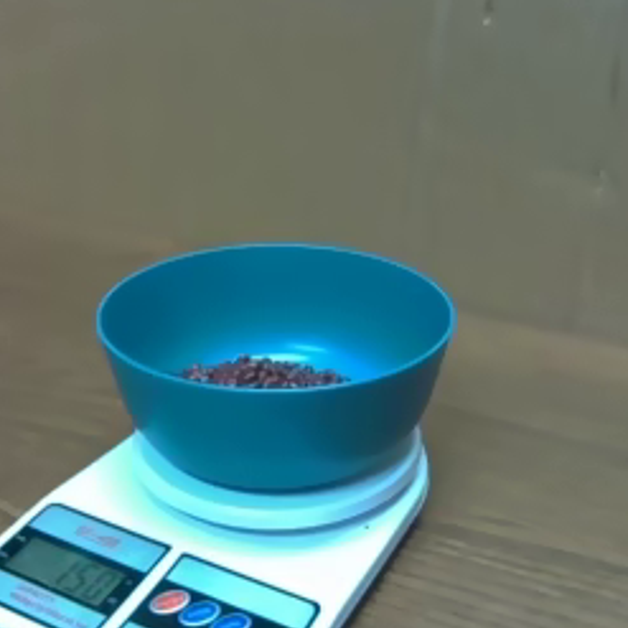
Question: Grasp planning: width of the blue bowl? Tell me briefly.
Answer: The breadth of the blue bowl is about 13.6 cm.

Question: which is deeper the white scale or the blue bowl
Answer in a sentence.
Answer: Out of the white scale and the blue bowl, the one further from the camera is the blue bowl.

